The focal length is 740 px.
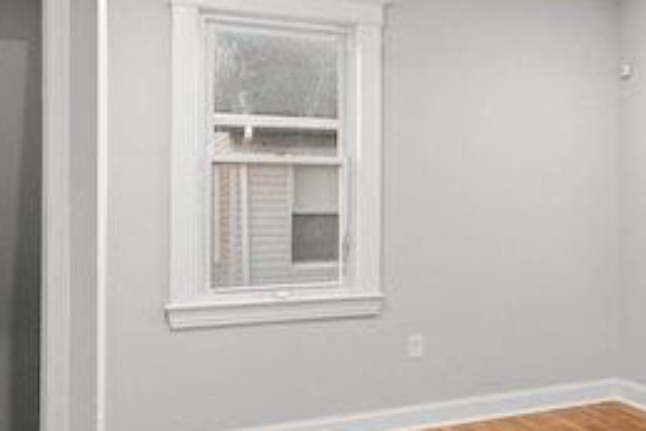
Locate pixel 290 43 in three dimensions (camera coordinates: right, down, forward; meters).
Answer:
(-0.14, -0.97, 4.39)

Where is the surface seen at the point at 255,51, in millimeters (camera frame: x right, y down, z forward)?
(-328, -910, 4347)

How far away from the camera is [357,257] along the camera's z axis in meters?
4.32

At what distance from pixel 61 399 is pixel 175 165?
167cm

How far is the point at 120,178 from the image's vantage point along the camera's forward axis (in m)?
4.08

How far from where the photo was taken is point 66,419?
2.72 m

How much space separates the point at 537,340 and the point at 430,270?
868mm

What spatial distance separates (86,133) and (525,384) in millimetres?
3018

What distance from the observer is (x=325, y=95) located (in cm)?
442

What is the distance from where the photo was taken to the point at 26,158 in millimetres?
3623

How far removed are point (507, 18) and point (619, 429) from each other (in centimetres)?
260

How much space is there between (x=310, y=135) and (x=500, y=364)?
181 cm

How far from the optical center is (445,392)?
4.42m

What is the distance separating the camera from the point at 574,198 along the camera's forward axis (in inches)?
182

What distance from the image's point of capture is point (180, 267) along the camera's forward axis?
4110 mm

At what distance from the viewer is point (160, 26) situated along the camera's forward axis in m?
4.12

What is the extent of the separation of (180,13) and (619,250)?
300 centimetres

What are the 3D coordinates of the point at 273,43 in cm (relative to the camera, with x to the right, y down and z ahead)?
(-24, -96, 437)

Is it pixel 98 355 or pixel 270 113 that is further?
pixel 270 113

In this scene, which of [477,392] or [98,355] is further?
[477,392]

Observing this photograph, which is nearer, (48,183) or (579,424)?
(48,183)
